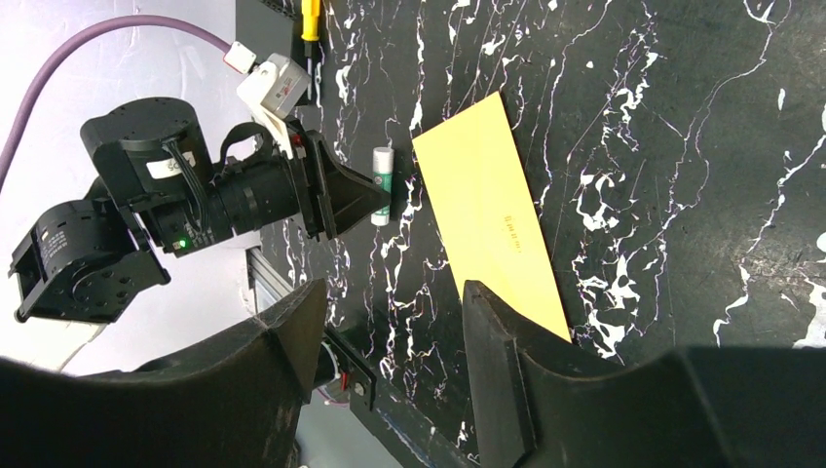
Input: Find: distance between gripper tips and the glue stick at (383, 153).
Options: 51.2 in | 5.7 in | 11.9 in | 24.7 in
Output: 11.9 in
